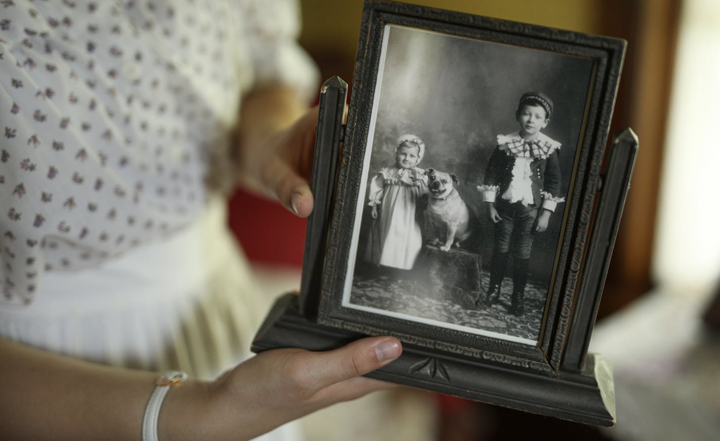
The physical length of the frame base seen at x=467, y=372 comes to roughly 22.2 centimeters.
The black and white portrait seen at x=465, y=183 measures 12.0 centimeters across.
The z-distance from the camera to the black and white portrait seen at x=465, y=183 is 38.8 centimeters.
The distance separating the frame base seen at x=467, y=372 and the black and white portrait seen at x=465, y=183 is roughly 11.7 centimeters.
